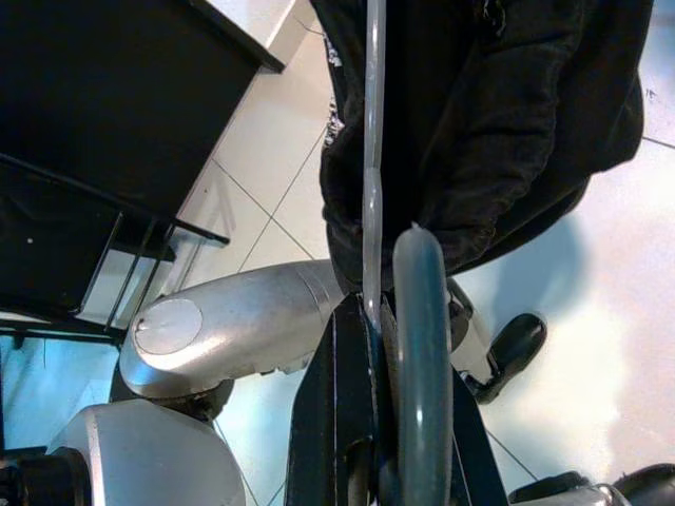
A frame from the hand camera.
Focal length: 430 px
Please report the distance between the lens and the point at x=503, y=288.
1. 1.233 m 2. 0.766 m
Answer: 2
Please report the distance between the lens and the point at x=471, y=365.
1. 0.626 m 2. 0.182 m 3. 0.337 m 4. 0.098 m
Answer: 1
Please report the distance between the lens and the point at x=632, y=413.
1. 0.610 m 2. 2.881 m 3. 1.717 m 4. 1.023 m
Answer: 1
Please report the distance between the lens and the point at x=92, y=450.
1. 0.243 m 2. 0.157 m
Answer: 1
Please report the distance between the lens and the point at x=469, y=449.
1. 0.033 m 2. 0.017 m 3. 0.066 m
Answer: 3
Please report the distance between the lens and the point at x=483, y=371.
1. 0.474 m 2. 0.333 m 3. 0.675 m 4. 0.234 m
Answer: 3
